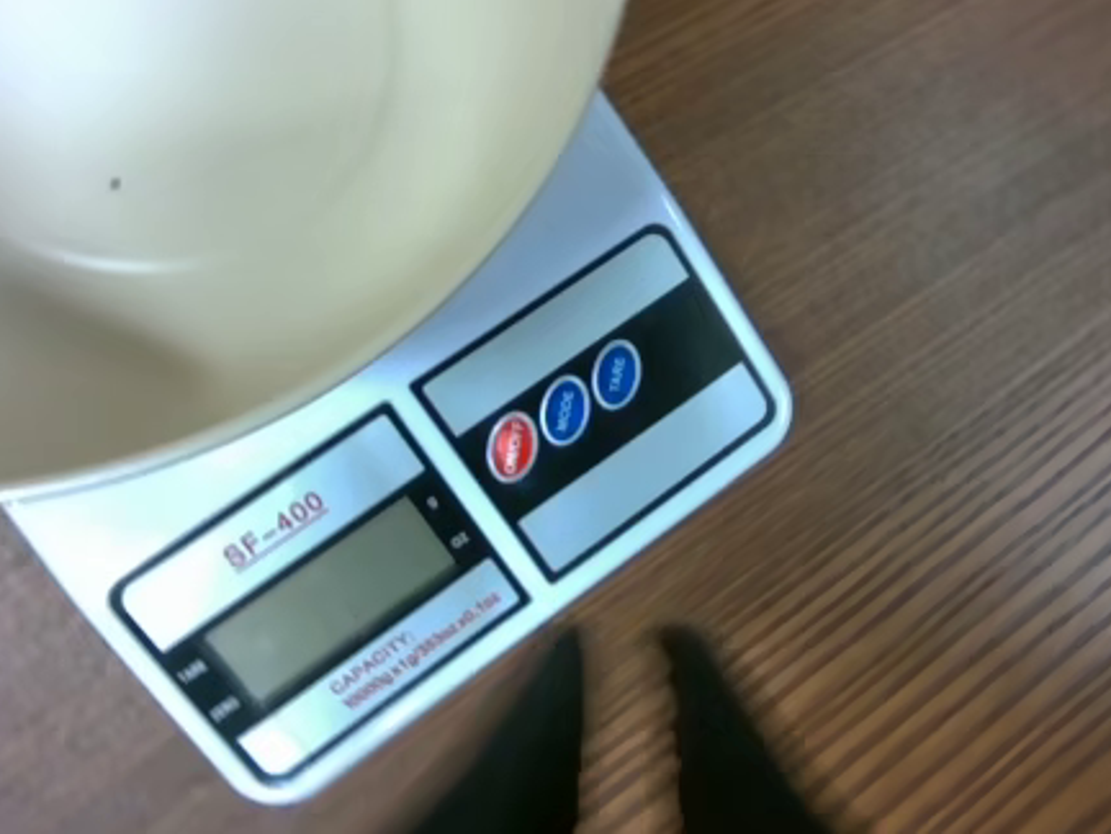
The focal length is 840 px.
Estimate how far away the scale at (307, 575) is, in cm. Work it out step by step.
Physical span ≈ 15.1 cm
Edges: (132, 670), (714, 267)
Span in pixels = √((714 - 132)² + (670 - 267)²) = 708 px
Depth = focal length · physical span / span in pixels = 840 · 15.1 / 708 = 17.9 cm
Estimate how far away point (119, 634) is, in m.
0.169
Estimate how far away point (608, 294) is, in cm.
19.0
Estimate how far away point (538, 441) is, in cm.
18.8
